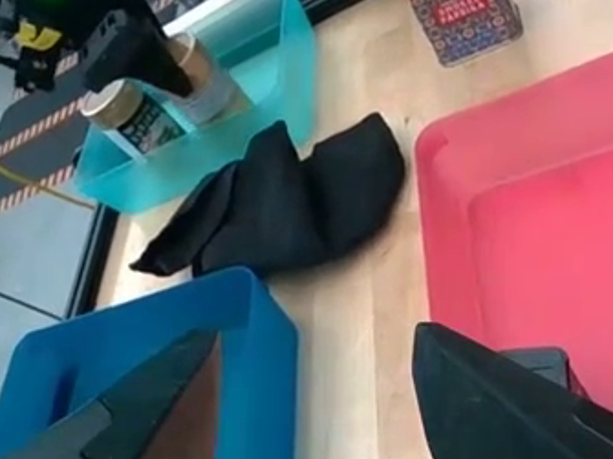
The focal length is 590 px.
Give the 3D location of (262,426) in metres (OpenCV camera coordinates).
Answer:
(-0.027, 0.118, 0.347)

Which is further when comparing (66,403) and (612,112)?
(66,403)

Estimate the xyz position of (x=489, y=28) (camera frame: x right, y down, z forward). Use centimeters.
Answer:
(13.7, -15.1, 46.3)

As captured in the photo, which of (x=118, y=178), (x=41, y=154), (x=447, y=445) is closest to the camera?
(x=447, y=445)

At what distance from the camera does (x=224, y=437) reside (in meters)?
0.41

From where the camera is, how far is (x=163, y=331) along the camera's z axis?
462mm

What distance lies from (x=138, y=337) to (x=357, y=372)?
193 mm

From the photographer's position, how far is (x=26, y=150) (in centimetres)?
331.8

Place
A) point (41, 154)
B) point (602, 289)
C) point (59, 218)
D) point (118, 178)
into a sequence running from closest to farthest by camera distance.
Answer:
point (602, 289)
point (118, 178)
point (59, 218)
point (41, 154)

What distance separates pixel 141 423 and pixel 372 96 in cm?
49.0

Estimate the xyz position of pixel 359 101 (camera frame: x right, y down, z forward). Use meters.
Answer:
(0.045, -0.113, 0.533)

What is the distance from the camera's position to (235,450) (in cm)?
39.9

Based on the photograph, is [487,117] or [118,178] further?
[118,178]

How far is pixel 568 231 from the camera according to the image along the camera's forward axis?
36.3cm

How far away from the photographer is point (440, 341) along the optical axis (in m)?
0.10

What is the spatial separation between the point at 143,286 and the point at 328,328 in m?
0.22

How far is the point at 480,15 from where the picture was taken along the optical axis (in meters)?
0.46

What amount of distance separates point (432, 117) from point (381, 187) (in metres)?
0.08

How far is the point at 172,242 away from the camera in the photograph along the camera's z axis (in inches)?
18.84

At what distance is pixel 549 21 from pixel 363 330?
0.28 m

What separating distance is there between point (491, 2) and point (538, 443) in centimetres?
43.7

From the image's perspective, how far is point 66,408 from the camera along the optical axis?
508 mm
